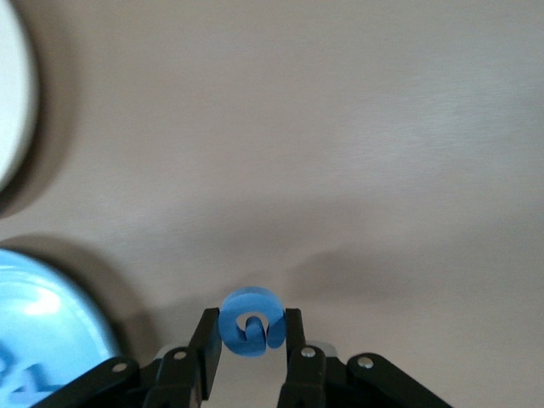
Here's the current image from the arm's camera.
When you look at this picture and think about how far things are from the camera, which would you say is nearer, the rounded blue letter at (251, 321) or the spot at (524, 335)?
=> the rounded blue letter at (251, 321)
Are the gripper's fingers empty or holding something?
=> They are holding something.
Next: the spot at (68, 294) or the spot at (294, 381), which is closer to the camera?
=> the spot at (294, 381)
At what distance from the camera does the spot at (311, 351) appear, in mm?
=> 116 millimetres
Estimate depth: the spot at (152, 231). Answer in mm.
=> 222 millimetres
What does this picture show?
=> A black two-fingered gripper holds a small rounded blue piece above a plain greyish surface, with a blue round object and a white rounded object partly visible at the left.
